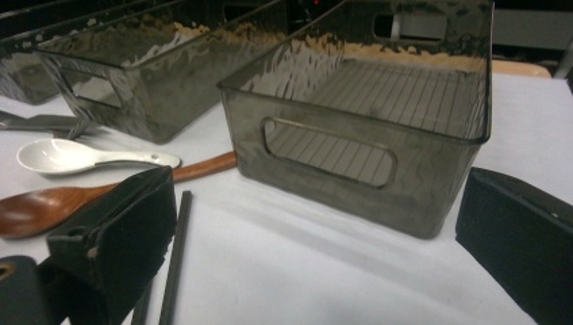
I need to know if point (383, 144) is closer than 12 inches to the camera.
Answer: Yes.
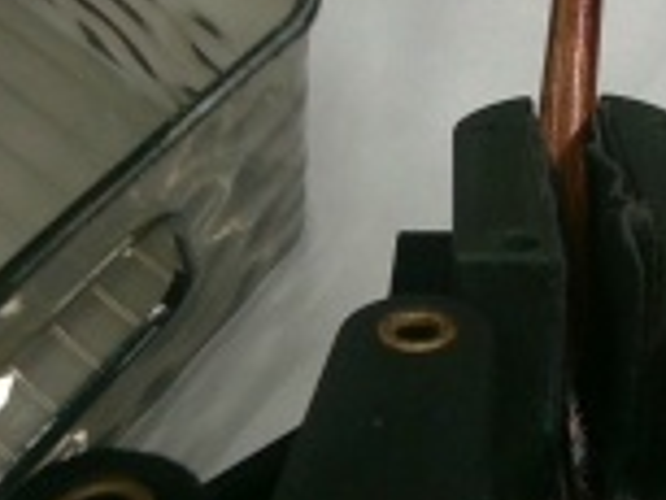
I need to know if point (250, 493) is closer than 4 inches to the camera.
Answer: Yes.
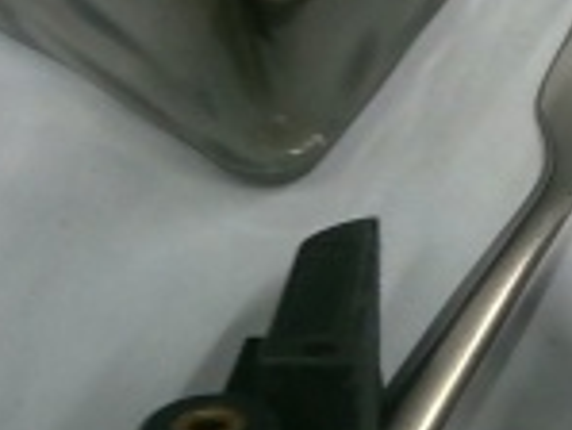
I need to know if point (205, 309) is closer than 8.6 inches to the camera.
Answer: Yes.
